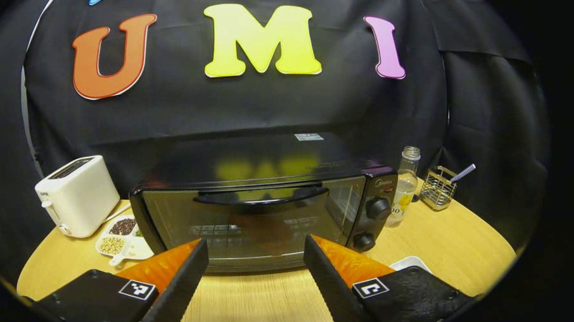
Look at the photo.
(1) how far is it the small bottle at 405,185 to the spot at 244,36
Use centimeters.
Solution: Best guess: 55.2 centimeters.
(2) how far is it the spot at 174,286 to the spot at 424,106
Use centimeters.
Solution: Best guess: 94.6 centimeters.
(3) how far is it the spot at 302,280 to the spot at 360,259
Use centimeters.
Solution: Best guess: 20.2 centimeters.
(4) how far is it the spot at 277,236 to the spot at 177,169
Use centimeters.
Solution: Best guess: 15.4 centimeters.
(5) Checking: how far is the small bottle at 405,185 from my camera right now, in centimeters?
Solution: Maybe 32.3 centimeters.
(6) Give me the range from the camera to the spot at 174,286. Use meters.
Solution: Depth: 0.070 meters.
